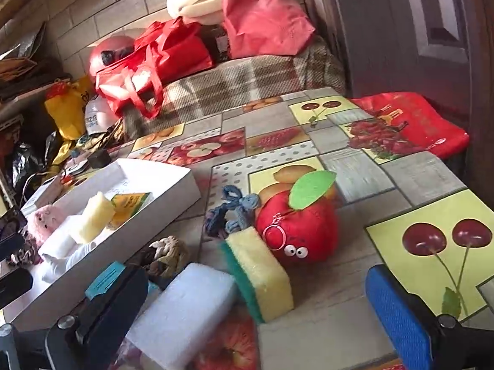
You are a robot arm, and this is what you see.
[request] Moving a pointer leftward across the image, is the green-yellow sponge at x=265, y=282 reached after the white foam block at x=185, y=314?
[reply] No
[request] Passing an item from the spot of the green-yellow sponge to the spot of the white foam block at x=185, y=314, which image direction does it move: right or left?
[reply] Left
